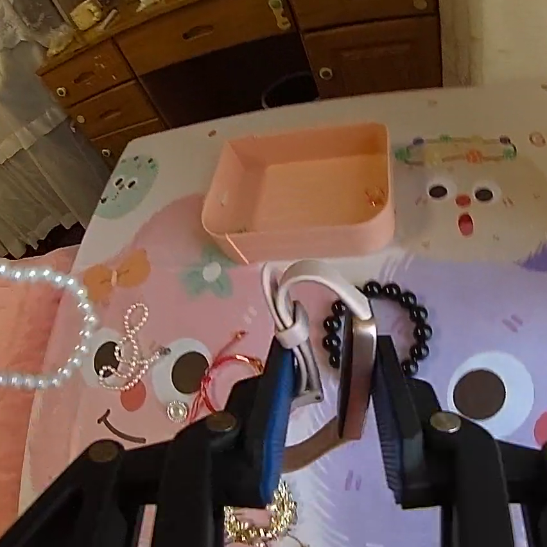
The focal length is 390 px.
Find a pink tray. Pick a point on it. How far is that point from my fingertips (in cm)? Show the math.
Where the fingertips would meet: at (334, 353), depth ≈ 12.9 cm
Pink tray: at (305, 192), depth ≈ 40.5 cm
Ahead = object depth - fingertip depth = 40.5 - 12.9 = 27.6 cm
Right of the fingertips ≈ -2.7 cm
Down from the fingertips ≈ -9.1 cm
Total distance = sqrt(ahead^2 + right^2 + down^2) = sqrt(27.6^2 + (-2.7)^2 + (-9.1)^2) = 29.2 cm
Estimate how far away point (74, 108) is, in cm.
103.2
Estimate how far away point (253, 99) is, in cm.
146.3
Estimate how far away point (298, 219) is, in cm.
38.8
